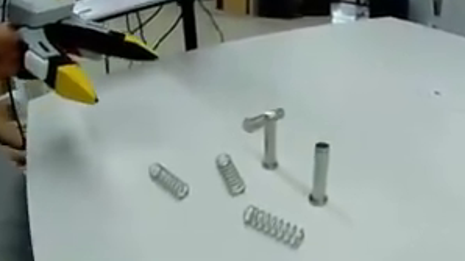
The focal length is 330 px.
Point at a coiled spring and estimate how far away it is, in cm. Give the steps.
Position in the image: (259, 219)
Opposite edges: (243, 212), (301, 240)
Size in the image = √((301 - 243)² + (240 - 212)²) = 64 px
Actual size ≈ 5.4 cm
Distance = focal length × actual size / size in the image = 330 × 5.4 / 64 = 27.8 cm
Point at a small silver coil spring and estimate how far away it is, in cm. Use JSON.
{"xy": [163, 175], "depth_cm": 31.9}
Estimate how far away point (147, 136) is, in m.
0.388
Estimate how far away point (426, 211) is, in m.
0.276
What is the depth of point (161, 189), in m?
0.303
